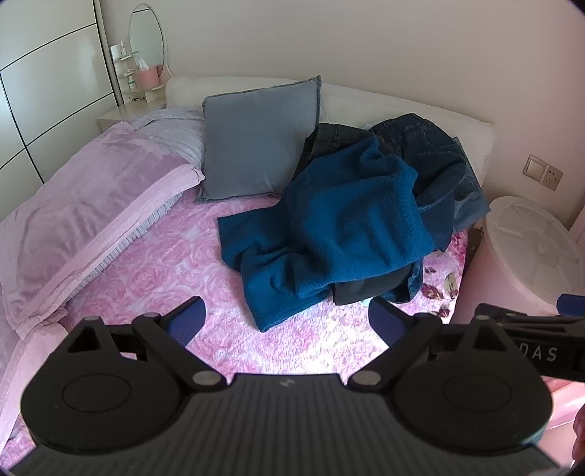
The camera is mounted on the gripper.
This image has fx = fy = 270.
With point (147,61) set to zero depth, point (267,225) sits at -0.51m.
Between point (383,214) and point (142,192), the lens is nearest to point (383,214).
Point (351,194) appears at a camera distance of 0.54m.
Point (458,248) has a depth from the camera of 0.65m.
